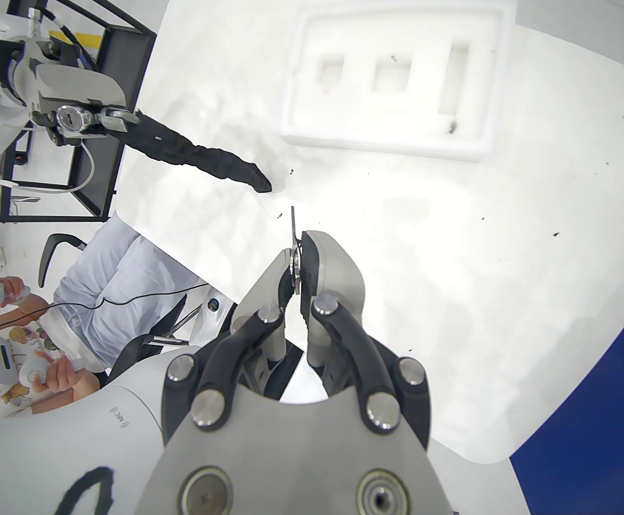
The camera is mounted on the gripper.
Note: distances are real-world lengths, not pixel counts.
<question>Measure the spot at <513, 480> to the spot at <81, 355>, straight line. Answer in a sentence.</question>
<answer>The segment joining the spot at <513, 480> and the spot at <81, 355> has a length of 169 cm.</answer>
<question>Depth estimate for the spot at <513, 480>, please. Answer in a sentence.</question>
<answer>The depth of the spot at <513, 480> is 81 cm.</answer>
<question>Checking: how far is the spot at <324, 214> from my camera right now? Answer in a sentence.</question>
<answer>The range from the camera to the spot at <324, 214> is 41 cm.</answer>
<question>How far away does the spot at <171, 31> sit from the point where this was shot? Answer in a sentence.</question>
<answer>The spot at <171, 31> appears at a camera distance of 50 cm.</answer>
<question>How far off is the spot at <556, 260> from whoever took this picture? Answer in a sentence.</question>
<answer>The estimated depth of the spot at <556, 260> from the camera is 29 cm.</answer>
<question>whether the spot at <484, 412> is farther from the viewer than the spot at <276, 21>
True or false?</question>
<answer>false</answer>
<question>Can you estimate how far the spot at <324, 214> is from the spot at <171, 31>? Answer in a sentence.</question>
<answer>The spot at <324, 214> lies at a distance from the spot at <171, 31> of about 56 cm.</answer>
